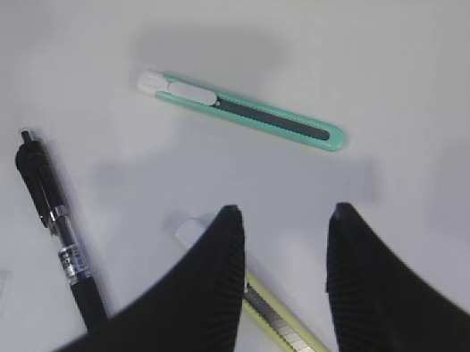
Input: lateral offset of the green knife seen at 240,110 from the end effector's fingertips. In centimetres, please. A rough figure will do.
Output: 2 left
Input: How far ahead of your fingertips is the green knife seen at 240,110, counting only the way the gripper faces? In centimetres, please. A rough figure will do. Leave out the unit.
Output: 14
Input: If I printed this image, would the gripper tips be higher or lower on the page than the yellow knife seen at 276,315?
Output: Higher
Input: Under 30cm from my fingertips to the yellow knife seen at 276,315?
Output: Yes
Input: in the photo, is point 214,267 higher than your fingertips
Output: No
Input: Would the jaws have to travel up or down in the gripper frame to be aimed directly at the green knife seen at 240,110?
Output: down
